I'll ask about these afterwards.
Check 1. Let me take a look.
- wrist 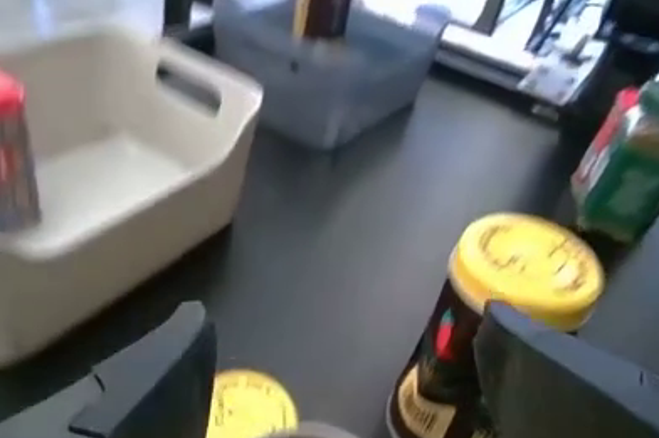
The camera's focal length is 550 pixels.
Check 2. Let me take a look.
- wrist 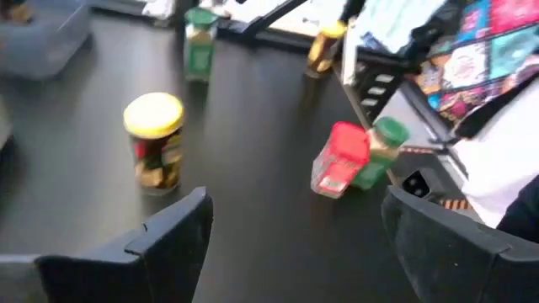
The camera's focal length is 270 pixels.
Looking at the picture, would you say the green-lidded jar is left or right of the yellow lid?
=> right
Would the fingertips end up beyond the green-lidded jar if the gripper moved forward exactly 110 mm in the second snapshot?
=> No
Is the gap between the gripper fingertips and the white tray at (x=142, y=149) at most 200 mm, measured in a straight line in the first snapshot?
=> No
